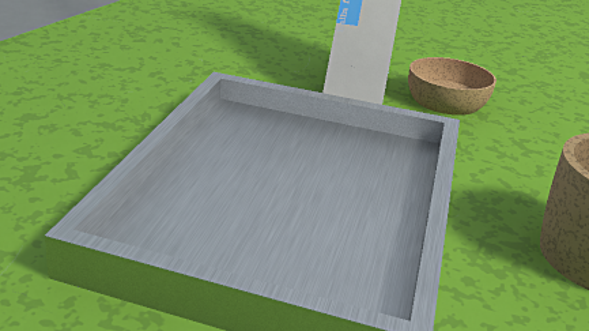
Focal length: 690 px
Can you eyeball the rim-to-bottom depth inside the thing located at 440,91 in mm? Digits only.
17
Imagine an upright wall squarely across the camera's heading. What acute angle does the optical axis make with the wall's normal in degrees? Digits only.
30
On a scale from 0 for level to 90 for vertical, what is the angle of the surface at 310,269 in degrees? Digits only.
0
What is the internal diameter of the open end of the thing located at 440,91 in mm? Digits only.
59
